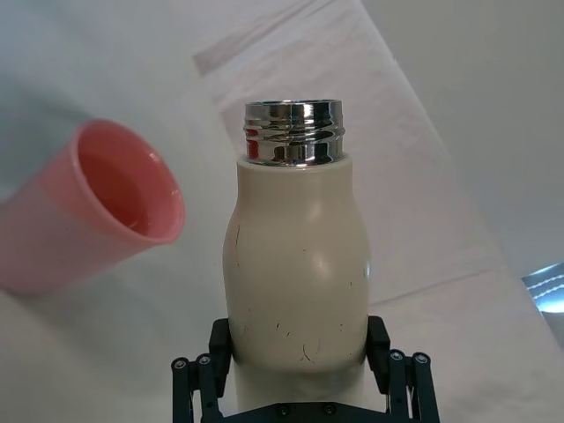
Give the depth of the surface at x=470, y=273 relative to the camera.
54.6 cm
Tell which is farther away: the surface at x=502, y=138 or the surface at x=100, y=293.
the surface at x=502, y=138
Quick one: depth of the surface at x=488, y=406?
52.4 cm
